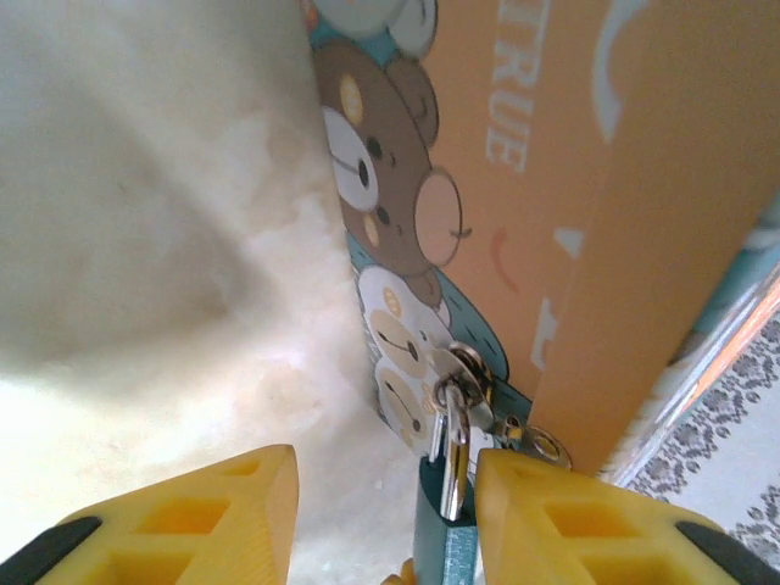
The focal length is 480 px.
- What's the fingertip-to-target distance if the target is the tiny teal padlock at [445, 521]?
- 1.5 centimetres
